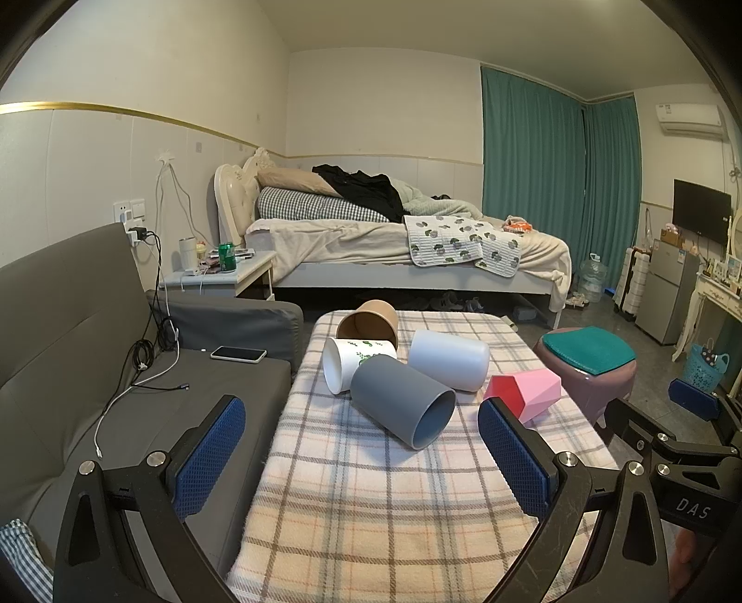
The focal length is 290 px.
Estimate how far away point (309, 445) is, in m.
0.275
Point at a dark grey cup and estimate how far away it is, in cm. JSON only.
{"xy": [401, 399], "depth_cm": 26.2}
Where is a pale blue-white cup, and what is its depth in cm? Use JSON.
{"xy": [448, 360], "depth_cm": 34.0}
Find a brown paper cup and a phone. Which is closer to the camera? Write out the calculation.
Brown paper cup: at (369, 323), depth ≈ 40.9 cm
Phone: at (239, 354), depth ≈ 78.8 cm
Compare the depths: 40.9 < 78.8
Answer: brown paper cup
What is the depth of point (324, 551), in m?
0.167
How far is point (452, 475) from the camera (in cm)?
23.8
